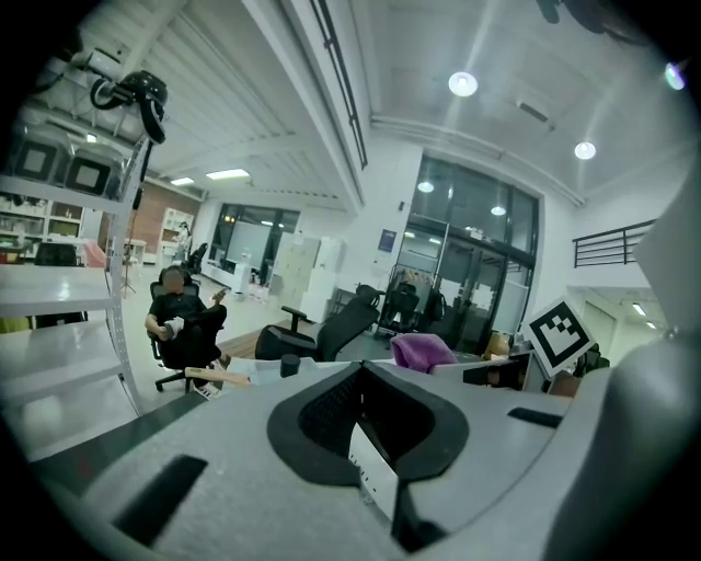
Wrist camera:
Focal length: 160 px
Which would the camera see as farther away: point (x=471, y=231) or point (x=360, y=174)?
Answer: Point (x=471, y=231).
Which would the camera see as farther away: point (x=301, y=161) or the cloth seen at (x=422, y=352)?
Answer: Point (x=301, y=161).
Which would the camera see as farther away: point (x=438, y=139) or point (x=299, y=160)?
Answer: Point (x=438, y=139).
